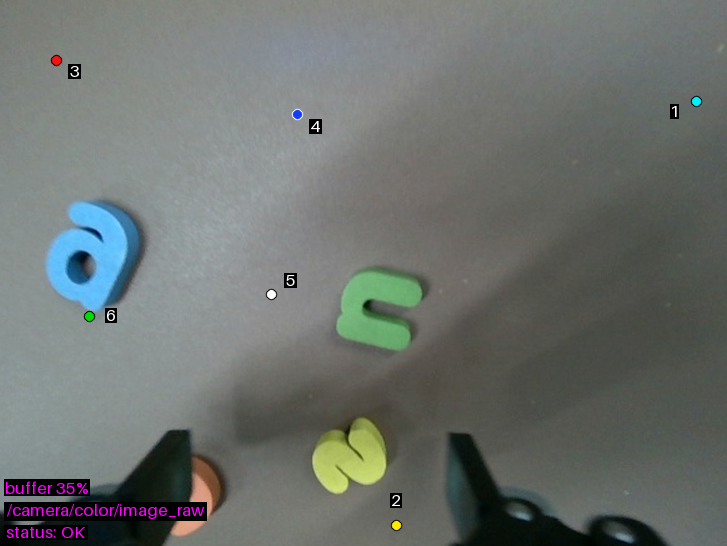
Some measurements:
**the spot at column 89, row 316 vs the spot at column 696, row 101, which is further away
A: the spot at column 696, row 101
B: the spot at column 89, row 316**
B

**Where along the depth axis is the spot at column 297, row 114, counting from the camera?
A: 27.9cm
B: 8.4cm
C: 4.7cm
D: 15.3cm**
D

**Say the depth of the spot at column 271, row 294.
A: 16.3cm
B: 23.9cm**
A

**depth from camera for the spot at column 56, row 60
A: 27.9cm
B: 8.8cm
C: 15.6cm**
C

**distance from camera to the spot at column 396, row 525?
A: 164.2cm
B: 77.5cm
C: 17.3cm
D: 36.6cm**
C

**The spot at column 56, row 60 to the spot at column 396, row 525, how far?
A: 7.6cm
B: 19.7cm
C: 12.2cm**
B

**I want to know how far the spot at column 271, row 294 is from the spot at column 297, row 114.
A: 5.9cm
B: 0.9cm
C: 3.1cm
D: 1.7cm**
A

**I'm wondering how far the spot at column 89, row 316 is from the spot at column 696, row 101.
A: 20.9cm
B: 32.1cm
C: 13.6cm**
A

